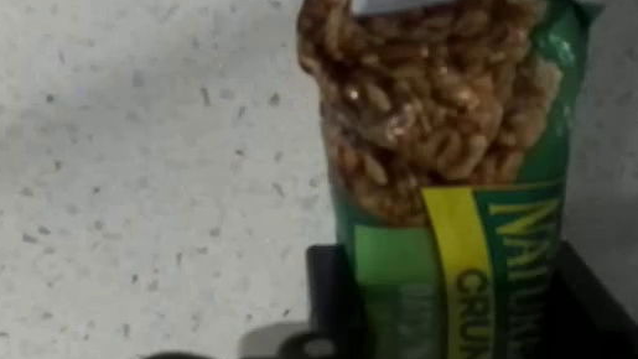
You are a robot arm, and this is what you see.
Estimate the distance between the camera and the spot at <382, 31>.
13.8 centimetres
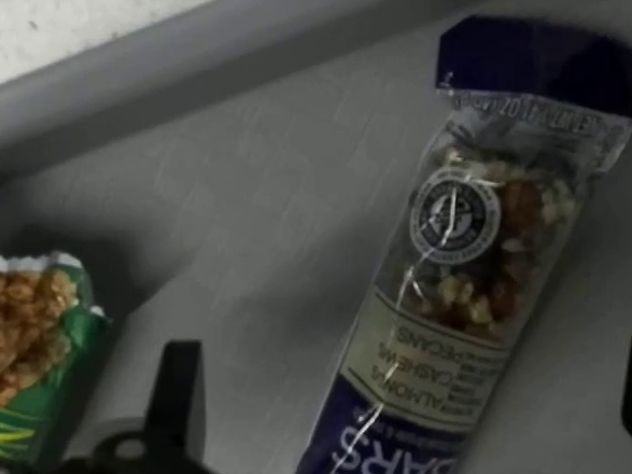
Estimate the distance between the camera and the gray tray at <262, 181>.
18.2 centimetres
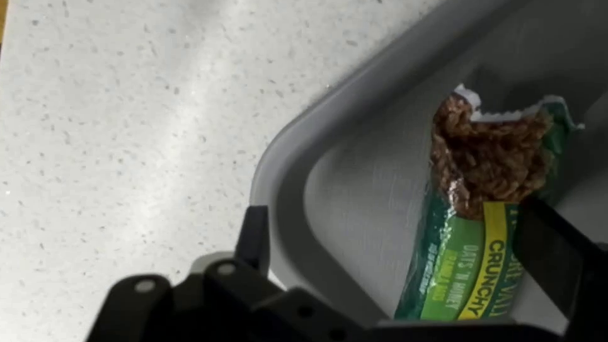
Estimate the distance between the camera and the green bar at <477, 199>.
15.5 centimetres
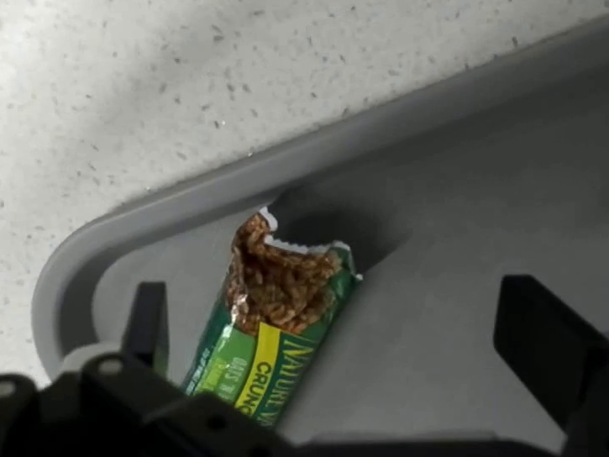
Estimate the distance between the camera and the green bar at <279, 307>.
21.5 centimetres
